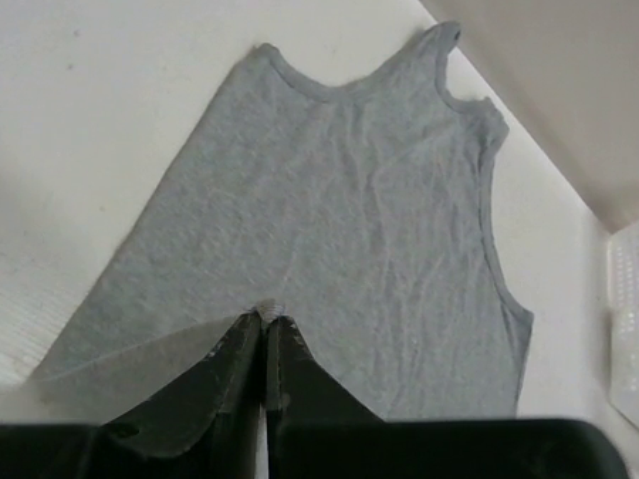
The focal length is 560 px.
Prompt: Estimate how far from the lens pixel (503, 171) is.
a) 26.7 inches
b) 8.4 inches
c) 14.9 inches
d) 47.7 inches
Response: a) 26.7 inches

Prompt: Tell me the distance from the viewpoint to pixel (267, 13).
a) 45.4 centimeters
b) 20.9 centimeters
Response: a) 45.4 centimeters

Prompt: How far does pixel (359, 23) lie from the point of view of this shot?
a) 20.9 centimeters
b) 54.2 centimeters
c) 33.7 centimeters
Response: b) 54.2 centimeters

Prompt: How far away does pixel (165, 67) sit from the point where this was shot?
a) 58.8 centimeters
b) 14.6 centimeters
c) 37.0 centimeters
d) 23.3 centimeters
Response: c) 37.0 centimeters

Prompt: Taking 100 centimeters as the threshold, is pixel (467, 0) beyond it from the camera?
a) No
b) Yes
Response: a) No

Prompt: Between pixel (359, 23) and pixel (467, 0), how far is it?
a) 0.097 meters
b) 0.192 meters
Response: b) 0.192 meters

